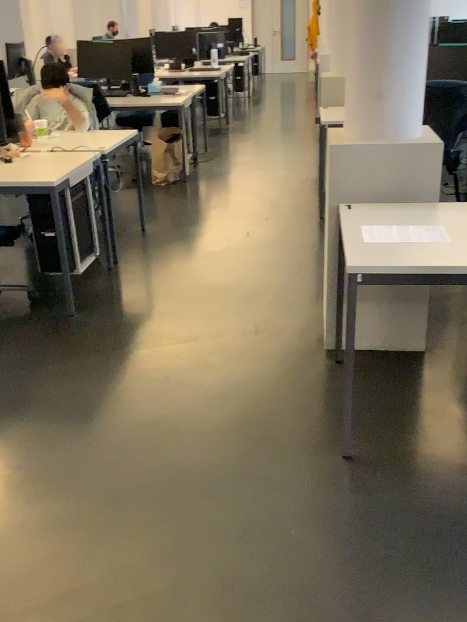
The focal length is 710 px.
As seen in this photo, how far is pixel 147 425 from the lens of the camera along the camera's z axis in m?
2.79

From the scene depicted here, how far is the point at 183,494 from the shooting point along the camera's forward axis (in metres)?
2.36

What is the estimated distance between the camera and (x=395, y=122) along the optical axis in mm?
3019

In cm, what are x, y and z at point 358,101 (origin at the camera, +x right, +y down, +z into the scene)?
(54, -89, 302)

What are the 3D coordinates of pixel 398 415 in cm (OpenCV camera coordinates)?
(65, 42, 279)

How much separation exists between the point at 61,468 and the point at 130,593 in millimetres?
697

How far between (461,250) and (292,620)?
1.27m

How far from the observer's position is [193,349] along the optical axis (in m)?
3.40

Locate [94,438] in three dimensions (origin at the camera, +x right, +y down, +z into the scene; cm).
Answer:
(-53, 49, 271)

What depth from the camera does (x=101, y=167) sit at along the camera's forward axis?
457 centimetres

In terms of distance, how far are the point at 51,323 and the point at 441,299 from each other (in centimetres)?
209

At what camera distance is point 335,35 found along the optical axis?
303 centimetres

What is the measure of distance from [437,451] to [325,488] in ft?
1.55

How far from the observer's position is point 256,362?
10.6 ft

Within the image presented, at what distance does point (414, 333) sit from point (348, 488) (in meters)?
1.25

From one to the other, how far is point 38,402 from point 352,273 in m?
1.48

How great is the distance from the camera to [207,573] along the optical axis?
2012 millimetres

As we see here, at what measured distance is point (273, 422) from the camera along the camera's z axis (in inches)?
109
